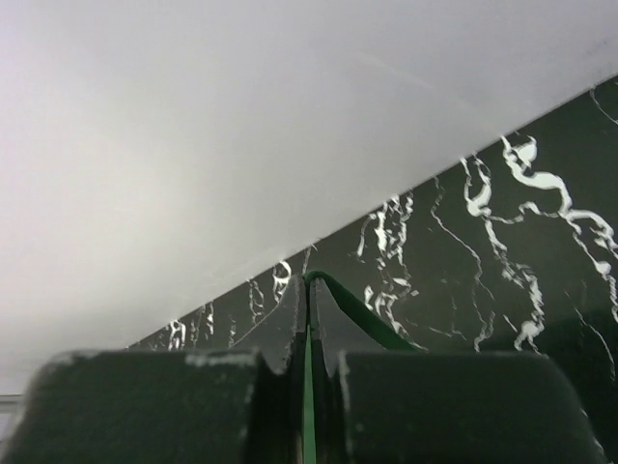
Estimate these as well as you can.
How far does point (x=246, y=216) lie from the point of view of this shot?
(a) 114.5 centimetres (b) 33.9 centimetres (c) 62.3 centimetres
(b) 33.9 centimetres
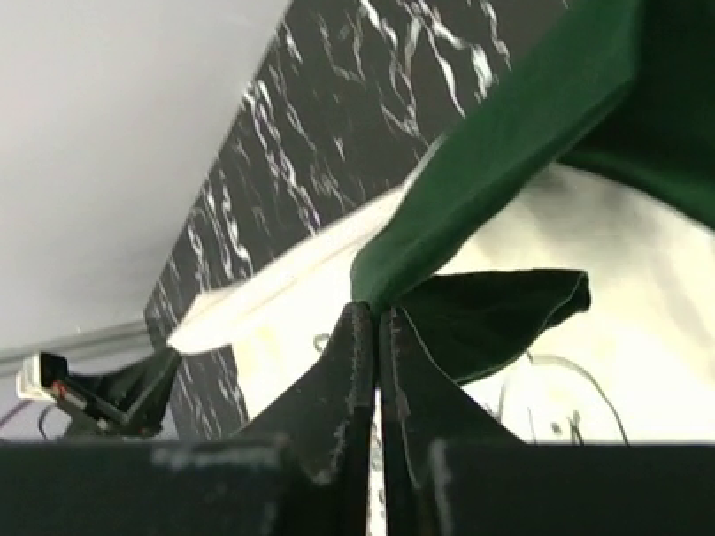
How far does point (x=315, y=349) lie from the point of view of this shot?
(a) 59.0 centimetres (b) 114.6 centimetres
(a) 59.0 centimetres
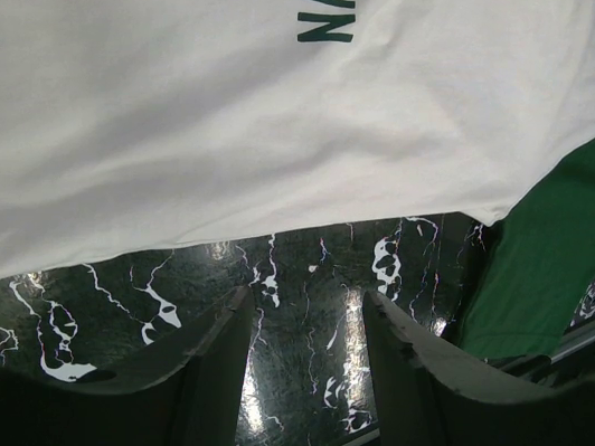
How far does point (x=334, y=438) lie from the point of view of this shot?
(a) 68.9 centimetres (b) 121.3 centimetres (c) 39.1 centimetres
(c) 39.1 centimetres
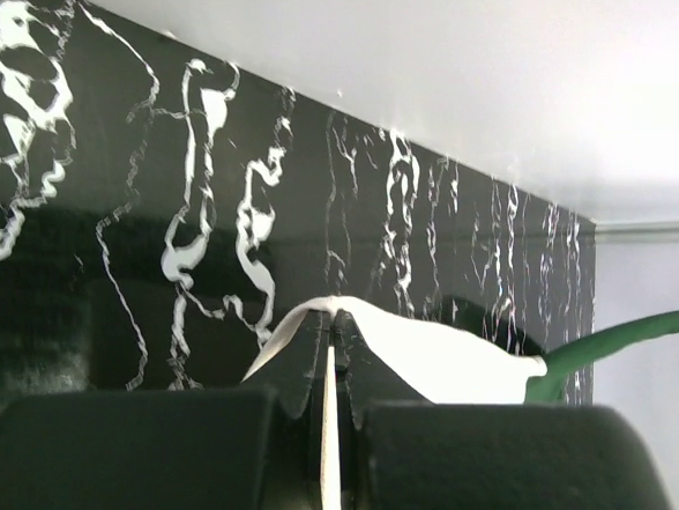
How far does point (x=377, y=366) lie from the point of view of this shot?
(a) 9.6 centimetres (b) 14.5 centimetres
(a) 9.6 centimetres
